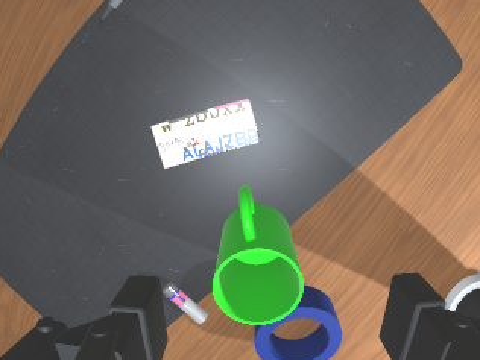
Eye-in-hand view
<question>Work out whether, in its camera frame, the gripper shifts up or down to point straight at the roll of tape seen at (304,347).</question>
<answer>Down</answer>
<question>The gripper tips — how far from the battery?</question>
<answer>Roughly 32.4cm</answer>
<question>What planar nudge makes the fingers point straight at the box seen at (205,132)?</question>
<answer>4.9cm left / 4.0cm up</answer>
